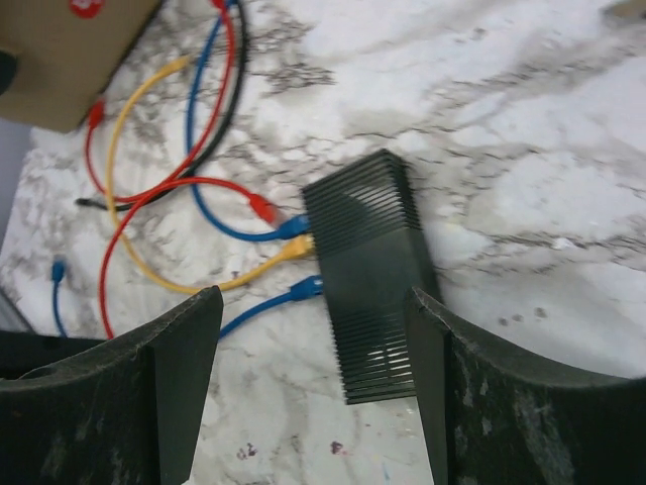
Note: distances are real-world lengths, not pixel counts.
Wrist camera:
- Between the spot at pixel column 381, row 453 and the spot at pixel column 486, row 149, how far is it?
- My estimate is 194mm.
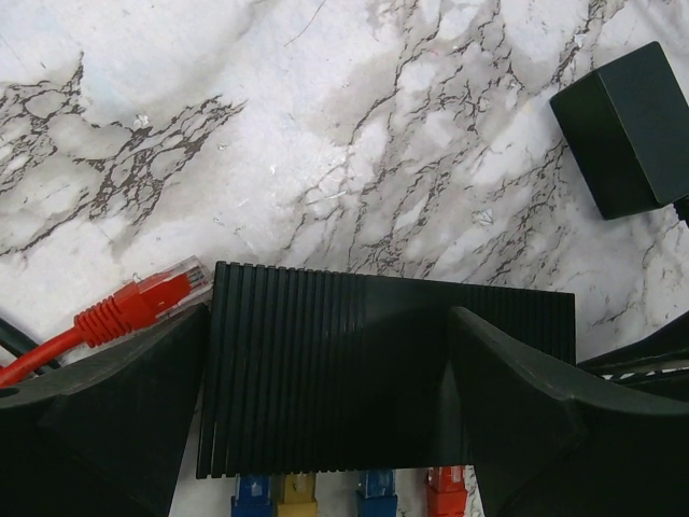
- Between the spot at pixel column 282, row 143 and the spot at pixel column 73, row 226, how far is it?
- My estimate is 82mm.
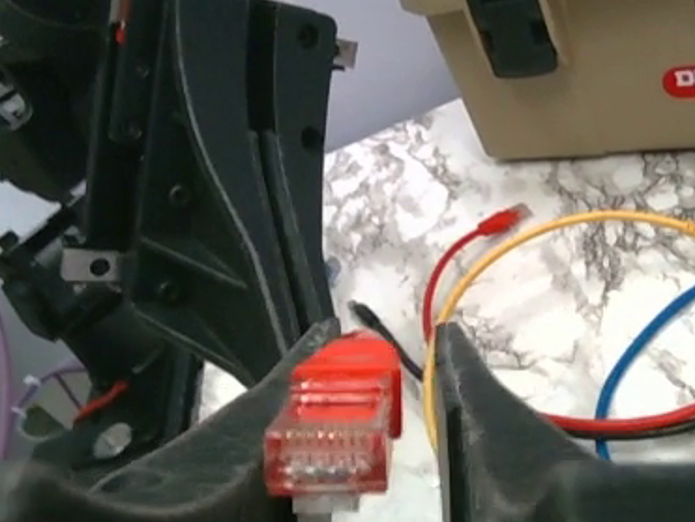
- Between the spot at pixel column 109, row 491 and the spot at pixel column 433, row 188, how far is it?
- My estimate is 582mm.
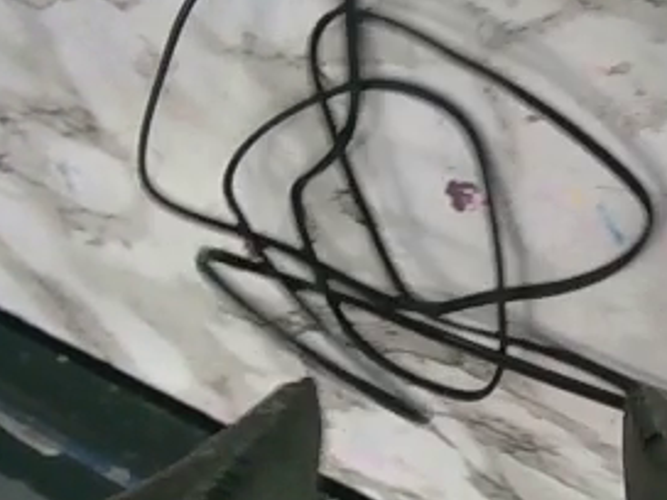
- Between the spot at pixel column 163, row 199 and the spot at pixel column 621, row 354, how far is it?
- My estimate is 140mm.
